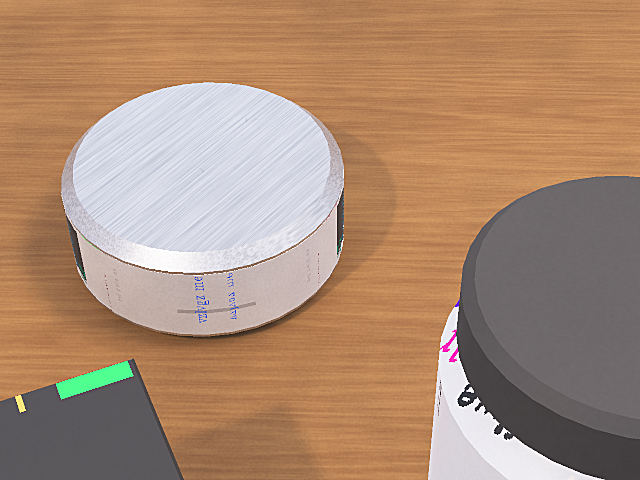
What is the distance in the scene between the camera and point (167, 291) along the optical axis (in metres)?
0.349

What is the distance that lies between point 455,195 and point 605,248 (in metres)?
0.213

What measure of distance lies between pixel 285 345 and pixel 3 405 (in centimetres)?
11.0

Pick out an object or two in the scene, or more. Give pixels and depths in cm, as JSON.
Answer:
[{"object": "can", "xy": [205, 208], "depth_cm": 35.5}]

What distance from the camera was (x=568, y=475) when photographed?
0.612 feet

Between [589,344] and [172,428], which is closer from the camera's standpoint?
[589,344]

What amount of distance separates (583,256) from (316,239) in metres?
0.167

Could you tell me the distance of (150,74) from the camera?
458 millimetres

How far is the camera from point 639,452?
176mm

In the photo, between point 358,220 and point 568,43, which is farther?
point 568,43

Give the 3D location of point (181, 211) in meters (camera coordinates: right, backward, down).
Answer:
(-0.040, -0.354, -0.008)

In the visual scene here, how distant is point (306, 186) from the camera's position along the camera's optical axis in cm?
36.1

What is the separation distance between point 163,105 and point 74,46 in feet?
0.324

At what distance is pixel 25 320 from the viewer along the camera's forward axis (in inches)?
14.64

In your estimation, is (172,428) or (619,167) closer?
(172,428)

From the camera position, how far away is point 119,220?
35.2 centimetres

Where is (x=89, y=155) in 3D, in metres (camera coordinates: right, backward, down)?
(-0.069, -0.372, -0.025)

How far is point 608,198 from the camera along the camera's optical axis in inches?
8.11
